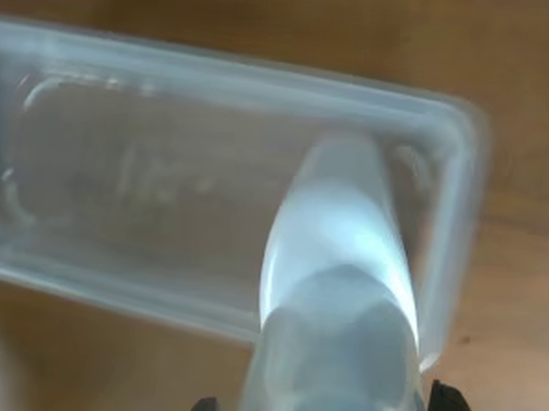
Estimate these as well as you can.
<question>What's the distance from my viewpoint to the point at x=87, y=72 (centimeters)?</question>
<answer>42.0 cm.</answer>
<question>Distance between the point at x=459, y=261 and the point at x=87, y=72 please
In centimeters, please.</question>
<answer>28.2 cm.</answer>
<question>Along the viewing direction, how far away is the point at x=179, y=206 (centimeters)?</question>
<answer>40.4 cm.</answer>
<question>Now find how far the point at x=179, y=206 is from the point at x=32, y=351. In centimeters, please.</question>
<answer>15.1 cm.</answer>
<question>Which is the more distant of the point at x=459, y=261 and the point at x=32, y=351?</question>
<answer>The point at x=32, y=351.</answer>
